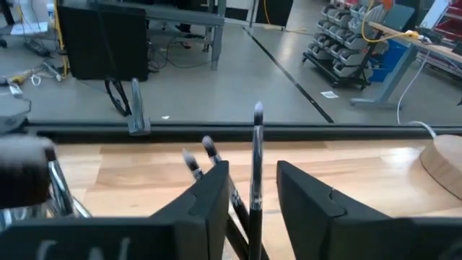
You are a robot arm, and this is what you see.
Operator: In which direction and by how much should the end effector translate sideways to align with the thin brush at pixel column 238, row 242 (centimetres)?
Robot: Left by 0.7 centimetres
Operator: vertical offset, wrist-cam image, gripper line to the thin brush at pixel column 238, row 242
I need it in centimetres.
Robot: Down by 4.0 centimetres
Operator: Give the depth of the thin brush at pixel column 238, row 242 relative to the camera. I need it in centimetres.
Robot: 12.1 centimetres
